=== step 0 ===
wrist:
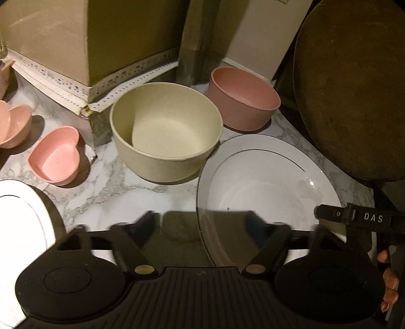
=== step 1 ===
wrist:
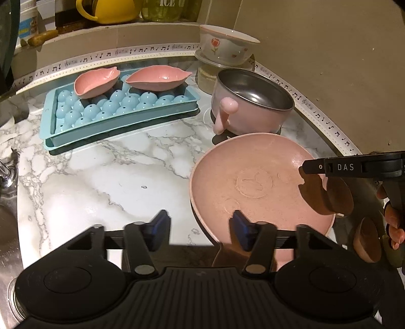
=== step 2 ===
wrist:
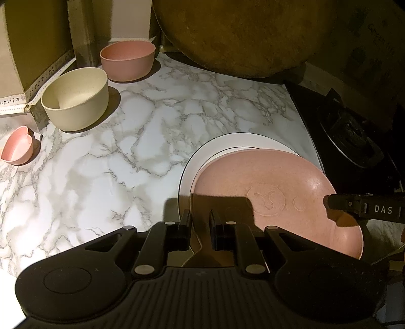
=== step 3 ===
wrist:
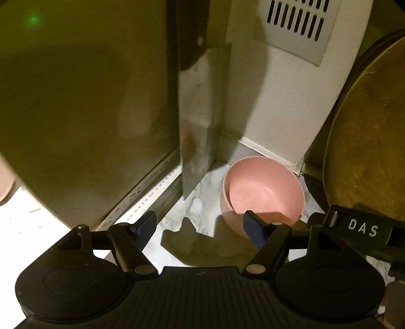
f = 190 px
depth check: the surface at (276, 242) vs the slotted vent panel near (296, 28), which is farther Farther: the slotted vent panel near (296, 28)
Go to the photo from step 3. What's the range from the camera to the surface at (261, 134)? Somewhere near 26.3 cm.
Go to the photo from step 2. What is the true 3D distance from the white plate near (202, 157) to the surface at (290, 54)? 34.2 cm or so.
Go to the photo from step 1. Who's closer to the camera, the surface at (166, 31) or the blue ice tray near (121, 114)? That's the blue ice tray near (121, 114).
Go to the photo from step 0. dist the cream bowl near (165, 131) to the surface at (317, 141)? Roughly 27.7 cm.
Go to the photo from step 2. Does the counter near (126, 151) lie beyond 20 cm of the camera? yes
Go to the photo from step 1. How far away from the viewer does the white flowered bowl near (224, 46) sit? Roughly 26.2 cm from the viewpoint.
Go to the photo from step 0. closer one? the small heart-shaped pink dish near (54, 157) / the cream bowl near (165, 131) That's the small heart-shaped pink dish.
